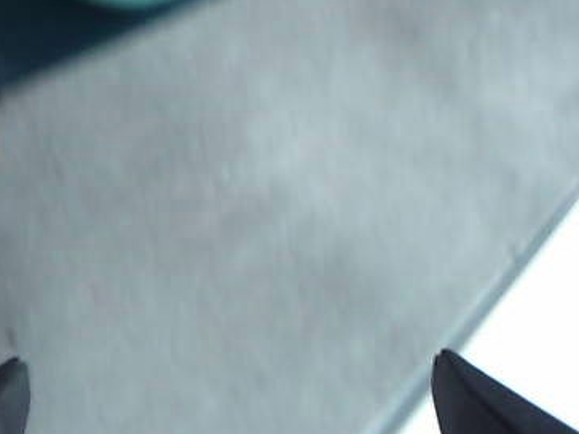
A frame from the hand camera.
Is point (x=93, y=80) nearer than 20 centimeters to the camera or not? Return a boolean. False
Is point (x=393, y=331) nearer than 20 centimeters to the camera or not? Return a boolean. False
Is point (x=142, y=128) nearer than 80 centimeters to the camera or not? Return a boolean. True
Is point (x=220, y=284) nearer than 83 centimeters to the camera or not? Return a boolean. True
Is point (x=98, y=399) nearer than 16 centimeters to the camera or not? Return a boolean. False
